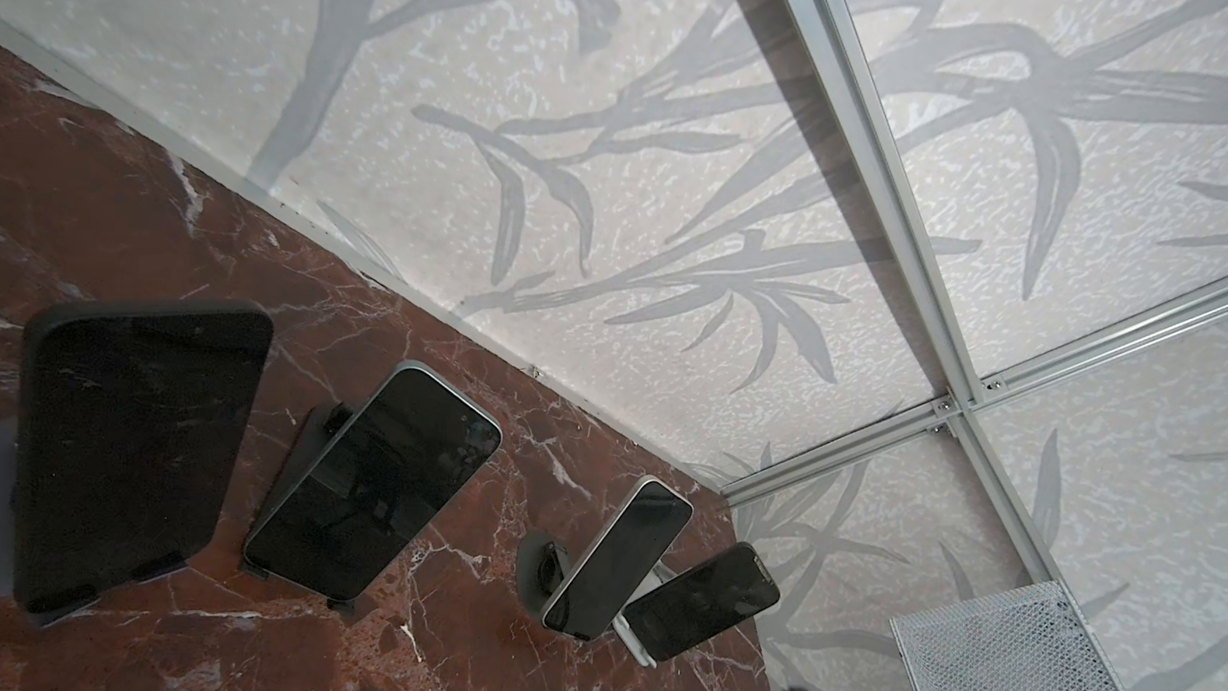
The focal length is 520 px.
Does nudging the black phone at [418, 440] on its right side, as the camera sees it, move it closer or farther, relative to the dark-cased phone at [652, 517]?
farther

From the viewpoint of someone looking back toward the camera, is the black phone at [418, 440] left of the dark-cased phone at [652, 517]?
no

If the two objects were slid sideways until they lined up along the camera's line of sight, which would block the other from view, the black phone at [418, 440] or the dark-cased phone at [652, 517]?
the black phone

